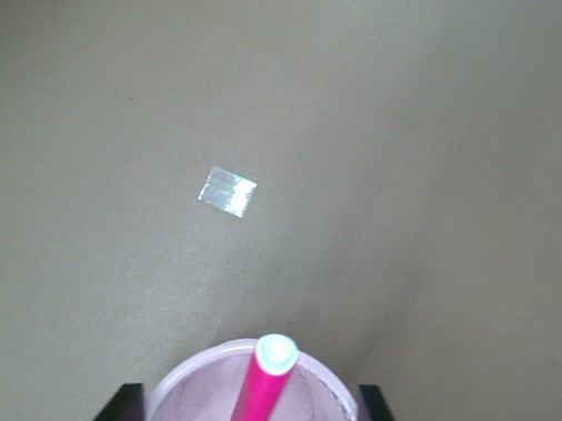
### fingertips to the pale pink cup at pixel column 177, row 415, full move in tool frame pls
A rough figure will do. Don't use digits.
Left by four centimetres, then down by three centimetres, then forward by four centimetres

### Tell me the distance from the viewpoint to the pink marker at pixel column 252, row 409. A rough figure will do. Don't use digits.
Fifteen centimetres

